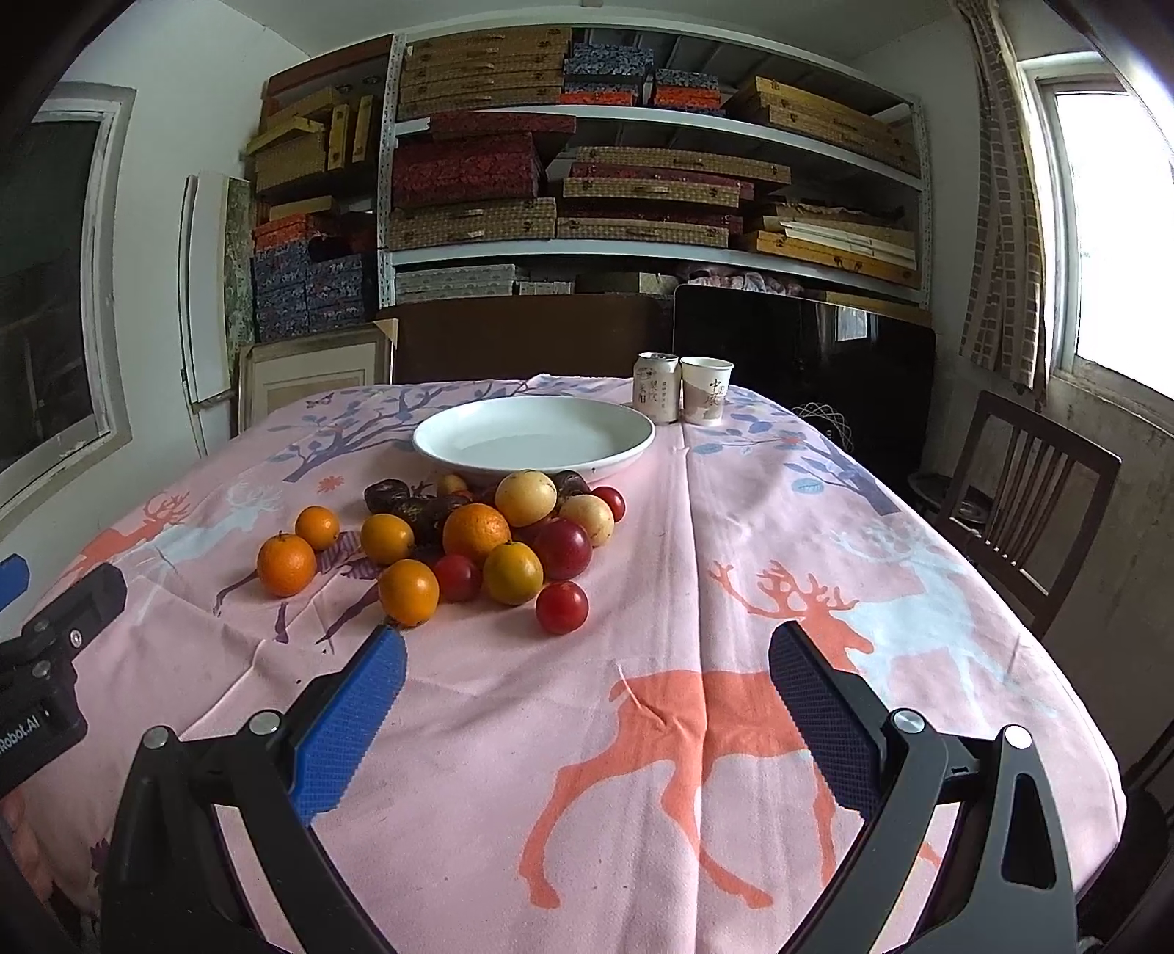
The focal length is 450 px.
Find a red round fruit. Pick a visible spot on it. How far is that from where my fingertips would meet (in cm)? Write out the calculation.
Where the fingertips would meet: pixel (594, 625), depth ≈ 12.9 cm
Red round fruit: pixel (560, 607), depth ≈ 24.1 cm
Forward = object depth − fingertip depth = 24.1 − 12.9 = 11.2 cm
Right of the fingertips ≈ -1.8 cm
Down from the fingertips ≈ 2.2 cm
Total distance = √(forward² + right² + down²) = √(11.2² + (-1.8)² + 2.2²) = 11.6 cm
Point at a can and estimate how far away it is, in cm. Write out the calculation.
Position in the image: (658, 372)
Edges: (632, 387), (679, 389)
Apparent span = √((679 − 632)² + (389 − 387)²) = 47 px
True span ≈ 6.2 cm
Depth = focal length × true span / apparent span = 450 × 6.2 / 47 = 59.4 cm
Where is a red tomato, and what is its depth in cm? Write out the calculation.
Position in the image: (458, 577)
Edges: (451, 554), (466, 600)
Apparent span = √((466 − 451)² + (600 − 554)²) = 48 px
True span ≈ 3.0 cm
Depth = focal length × true span / apparent span = 450 × 3.0 / 48 = 28.1 cm
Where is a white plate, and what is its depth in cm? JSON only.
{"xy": [527, 432], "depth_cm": 54.0}
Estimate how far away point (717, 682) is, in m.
0.211
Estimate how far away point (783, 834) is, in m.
0.131
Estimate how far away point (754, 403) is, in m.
0.664
